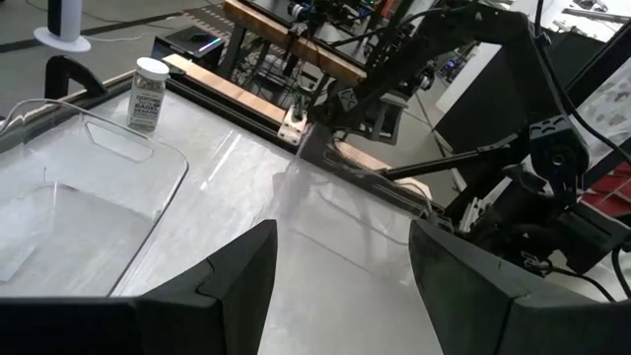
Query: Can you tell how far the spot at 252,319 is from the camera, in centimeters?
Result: Depth: 8.0 centimetres.
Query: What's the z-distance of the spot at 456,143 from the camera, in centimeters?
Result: Somewhere near 403.5 centimetres.
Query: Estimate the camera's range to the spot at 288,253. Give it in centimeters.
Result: About 47.5 centimetres from the camera.
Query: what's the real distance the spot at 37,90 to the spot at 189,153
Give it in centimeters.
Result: About 186.6 centimetres apart.
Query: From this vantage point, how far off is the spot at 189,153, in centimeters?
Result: Somewhere near 54.2 centimetres.
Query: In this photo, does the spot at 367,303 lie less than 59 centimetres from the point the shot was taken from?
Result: Yep.
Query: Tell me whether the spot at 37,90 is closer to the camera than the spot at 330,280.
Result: Nope.
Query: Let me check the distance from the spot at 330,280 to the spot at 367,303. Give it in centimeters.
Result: Somewhere around 6.4 centimetres.
